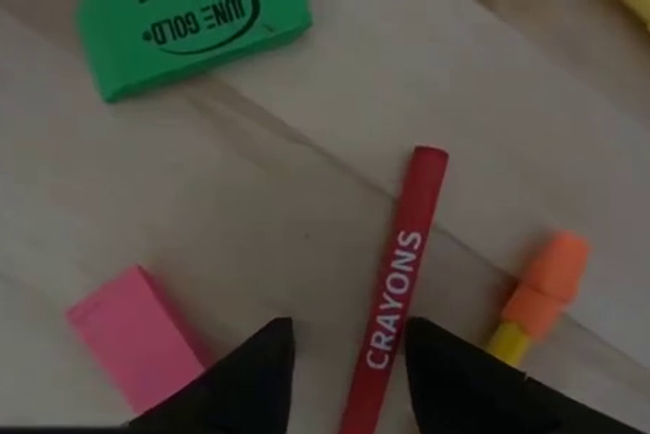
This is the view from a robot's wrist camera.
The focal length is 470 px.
- Which side would I find the orange-tipped pencil on relative to my fingers, left or right?
- Right
- Which side would I find the green eraser at (x=193, y=35) on relative to my fingers, left or right?
- Left
- Which side would I find the pink eraser at (x=135, y=337) on relative to my fingers, left or right?
- Left
- how far in front of the tool tip is the green eraser at (x=193, y=35), along the approach
Use cm.
- About 0.9 centimeters
- how much do i slide the jaws over and up or down so they're lined up on the red crayon
Use cm.
- 0.7 centimeters to the right / 0.7 centimeters up
